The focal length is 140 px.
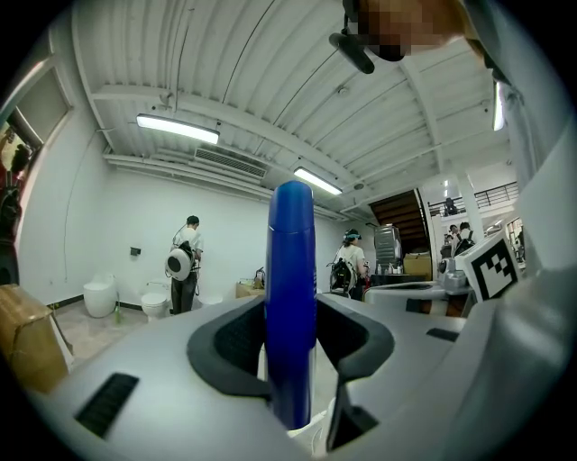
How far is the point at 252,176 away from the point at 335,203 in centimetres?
260.9

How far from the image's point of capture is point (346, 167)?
2.411 m

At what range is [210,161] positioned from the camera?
1941 millimetres

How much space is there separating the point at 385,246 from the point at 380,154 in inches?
82.04

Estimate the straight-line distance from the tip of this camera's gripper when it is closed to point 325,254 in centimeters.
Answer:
416.3

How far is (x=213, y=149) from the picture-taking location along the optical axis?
76.51 inches

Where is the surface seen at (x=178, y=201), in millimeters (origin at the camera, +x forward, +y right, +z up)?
(2150, -2107, 538)

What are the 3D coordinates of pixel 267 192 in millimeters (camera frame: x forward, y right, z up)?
(2776, -459, 782)

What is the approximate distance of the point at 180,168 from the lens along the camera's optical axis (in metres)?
1.864

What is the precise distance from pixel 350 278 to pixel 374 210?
296.9 centimetres

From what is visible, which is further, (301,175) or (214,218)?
(214,218)

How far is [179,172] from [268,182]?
1832 millimetres

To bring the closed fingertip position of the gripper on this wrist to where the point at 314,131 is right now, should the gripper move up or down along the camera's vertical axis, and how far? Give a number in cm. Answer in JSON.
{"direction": "up", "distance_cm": 145.9}

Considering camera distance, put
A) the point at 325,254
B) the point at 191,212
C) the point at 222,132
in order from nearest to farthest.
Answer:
the point at 222,132 < the point at 191,212 < the point at 325,254

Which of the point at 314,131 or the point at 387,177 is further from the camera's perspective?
the point at 387,177

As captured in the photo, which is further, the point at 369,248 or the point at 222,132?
the point at 369,248

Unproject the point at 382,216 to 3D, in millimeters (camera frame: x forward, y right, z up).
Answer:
(3569, 2786, 381)

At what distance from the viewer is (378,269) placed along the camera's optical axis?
2685 millimetres

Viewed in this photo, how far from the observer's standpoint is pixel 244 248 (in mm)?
2763

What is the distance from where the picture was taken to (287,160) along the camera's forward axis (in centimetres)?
230.1

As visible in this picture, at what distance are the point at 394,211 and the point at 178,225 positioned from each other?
16.966ft

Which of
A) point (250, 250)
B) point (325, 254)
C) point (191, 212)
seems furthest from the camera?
point (325, 254)

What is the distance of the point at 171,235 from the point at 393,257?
4595mm

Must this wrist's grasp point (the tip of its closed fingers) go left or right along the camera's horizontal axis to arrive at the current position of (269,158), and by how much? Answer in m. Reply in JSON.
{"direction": "left", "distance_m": 0.365}

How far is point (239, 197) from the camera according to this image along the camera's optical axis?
9.445 ft

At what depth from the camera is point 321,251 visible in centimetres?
400.3

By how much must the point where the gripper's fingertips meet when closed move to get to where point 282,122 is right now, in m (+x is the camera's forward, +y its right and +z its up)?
(1.440, -0.096, 1.507)
